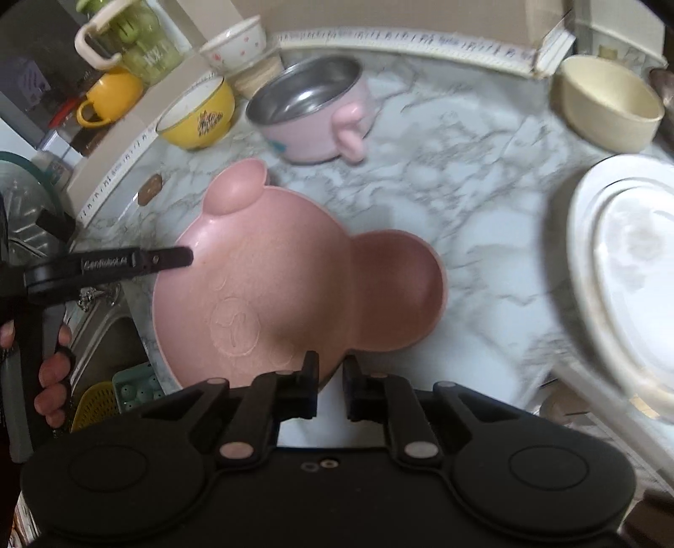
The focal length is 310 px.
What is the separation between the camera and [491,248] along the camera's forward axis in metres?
0.200

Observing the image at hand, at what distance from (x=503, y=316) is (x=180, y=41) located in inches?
26.32

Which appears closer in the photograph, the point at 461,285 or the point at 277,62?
the point at 461,285

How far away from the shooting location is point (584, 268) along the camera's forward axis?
14.4 cm

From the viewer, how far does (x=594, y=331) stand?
0.125m

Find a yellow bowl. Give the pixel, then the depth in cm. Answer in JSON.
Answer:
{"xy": [198, 114], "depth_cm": 34.5}

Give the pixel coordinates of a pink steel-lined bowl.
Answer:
(312, 110)

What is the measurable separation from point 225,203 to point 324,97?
0.166 metres

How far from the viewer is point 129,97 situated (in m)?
0.365

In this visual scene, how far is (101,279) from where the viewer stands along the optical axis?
0.492 feet

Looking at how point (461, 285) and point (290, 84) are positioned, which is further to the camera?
point (290, 84)

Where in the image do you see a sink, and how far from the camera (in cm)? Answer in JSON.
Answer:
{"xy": [105, 337], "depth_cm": 38.9}

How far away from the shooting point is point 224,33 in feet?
1.211

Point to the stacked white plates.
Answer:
[628,261]

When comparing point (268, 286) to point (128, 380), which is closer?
point (268, 286)

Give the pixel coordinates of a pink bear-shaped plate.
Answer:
[295,287]

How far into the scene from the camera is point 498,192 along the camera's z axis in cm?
21.5

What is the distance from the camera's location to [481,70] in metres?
0.222

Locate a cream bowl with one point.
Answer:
(611, 106)

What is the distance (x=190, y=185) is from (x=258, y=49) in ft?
0.747

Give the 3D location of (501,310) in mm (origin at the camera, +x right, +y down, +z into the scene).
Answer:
(110, 16, 182)

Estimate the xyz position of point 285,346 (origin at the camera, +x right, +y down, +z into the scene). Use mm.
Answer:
(-27, 35, 182)

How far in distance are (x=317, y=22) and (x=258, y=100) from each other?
0.177 meters
